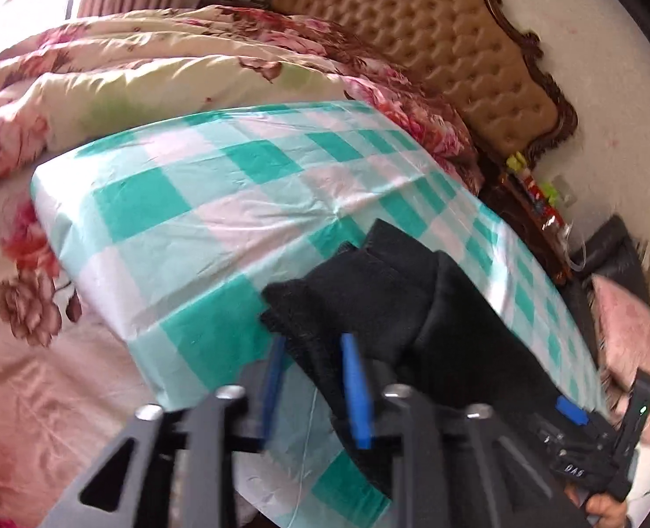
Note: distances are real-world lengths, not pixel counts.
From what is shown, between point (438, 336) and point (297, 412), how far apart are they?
88 millimetres

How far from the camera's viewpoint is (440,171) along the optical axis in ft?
1.563

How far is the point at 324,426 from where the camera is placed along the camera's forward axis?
12.7cm

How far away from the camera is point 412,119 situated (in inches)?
25.59

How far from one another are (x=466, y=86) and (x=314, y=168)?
52.87 inches

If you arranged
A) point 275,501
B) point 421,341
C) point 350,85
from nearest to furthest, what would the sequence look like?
point 275,501 < point 421,341 < point 350,85

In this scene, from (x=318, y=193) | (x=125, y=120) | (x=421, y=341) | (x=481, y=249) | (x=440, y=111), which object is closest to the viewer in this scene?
(x=421, y=341)

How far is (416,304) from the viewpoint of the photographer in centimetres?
15.1

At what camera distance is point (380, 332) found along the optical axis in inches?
5.21

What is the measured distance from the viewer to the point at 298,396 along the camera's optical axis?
5.08 inches

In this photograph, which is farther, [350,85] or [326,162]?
[350,85]

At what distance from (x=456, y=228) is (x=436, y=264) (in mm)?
209

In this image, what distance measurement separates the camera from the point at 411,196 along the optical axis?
319 mm

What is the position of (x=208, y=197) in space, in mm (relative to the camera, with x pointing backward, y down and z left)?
(-168, -45, 78)

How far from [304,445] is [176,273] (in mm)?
113

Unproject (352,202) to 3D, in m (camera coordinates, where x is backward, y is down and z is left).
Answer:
(-0.241, -0.056, -0.025)

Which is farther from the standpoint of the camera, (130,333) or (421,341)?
(421,341)

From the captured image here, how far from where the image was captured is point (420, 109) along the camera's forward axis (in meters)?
0.715

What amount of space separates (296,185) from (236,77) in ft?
0.915

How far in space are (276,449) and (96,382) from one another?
0.196 m

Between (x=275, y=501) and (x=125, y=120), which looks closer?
(x=275, y=501)

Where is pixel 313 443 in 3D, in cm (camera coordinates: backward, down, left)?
(-11.9, 9.4, 0.5)

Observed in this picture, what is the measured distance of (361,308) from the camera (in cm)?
13.8
